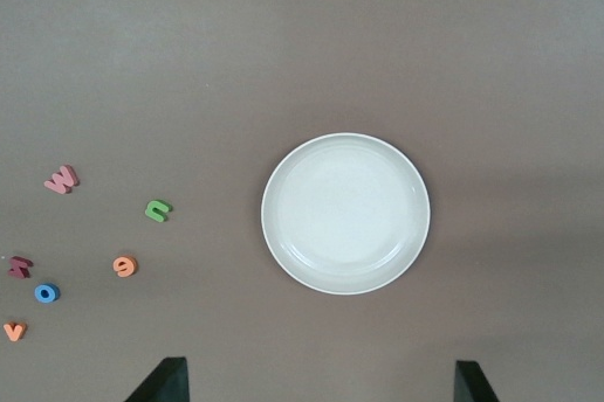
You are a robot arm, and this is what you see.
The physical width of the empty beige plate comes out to 0.199 metres.
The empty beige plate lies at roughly 0.553 metres from the camera.
